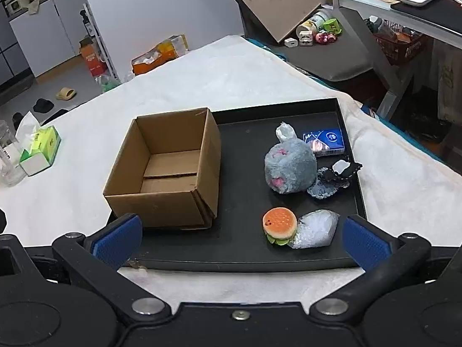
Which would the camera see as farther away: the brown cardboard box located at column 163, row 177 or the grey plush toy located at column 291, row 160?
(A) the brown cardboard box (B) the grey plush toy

A

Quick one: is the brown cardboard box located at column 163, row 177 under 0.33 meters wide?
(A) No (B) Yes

B

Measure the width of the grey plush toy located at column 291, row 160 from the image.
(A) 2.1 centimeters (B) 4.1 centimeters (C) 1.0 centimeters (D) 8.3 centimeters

D

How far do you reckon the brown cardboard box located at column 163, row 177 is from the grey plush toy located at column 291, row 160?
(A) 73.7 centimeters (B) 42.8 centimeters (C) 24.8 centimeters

C

